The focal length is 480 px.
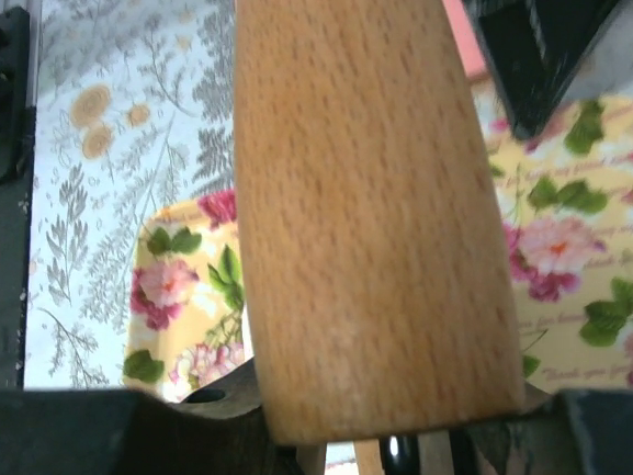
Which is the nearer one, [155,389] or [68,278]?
[155,389]

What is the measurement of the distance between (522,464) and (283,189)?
43 mm

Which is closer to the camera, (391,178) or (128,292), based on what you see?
(391,178)

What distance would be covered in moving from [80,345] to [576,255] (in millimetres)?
297

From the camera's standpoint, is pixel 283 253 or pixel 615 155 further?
pixel 615 155

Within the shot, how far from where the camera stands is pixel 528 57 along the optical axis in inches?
7.91

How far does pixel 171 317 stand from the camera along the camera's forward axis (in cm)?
29.2

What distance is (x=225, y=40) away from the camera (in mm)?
370

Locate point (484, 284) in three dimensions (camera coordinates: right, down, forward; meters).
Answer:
(0.022, 0.006, 0.061)

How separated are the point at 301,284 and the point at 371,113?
25 mm

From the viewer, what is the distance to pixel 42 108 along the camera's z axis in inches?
16.90

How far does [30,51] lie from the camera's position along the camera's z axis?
0.469 m

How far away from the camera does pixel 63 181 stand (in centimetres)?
38.3

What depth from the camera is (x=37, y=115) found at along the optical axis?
0.427 meters

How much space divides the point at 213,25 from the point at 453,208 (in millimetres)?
371

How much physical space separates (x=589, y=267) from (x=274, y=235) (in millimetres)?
196

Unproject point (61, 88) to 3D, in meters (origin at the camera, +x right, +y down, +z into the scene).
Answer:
(-0.213, -0.126, 0.429)

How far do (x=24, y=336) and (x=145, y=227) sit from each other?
0.396 feet

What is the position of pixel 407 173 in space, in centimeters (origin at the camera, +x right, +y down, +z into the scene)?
(1.2, -0.8, 6.1)

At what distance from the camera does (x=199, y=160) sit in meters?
0.334

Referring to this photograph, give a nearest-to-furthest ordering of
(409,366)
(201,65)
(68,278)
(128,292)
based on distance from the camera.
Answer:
(409,366) → (128,292) → (68,278) → (201,65)

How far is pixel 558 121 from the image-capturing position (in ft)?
0.772

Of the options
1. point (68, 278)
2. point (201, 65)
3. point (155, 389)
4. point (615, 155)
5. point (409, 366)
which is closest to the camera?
point (409, 366)
